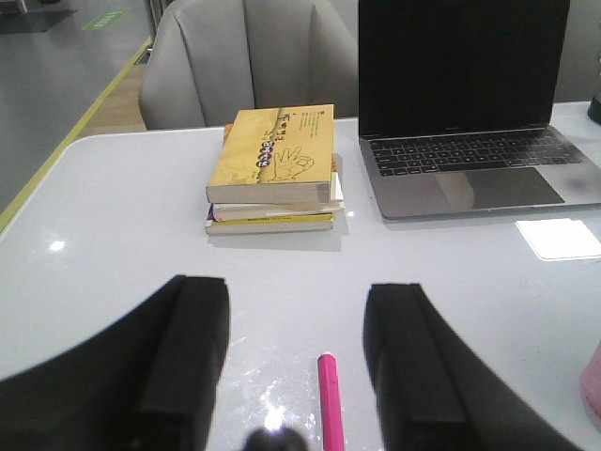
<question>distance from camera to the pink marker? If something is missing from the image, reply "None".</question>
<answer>35.7 cm.</answer>
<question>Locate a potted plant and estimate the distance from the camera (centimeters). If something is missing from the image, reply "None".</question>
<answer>None</answer>
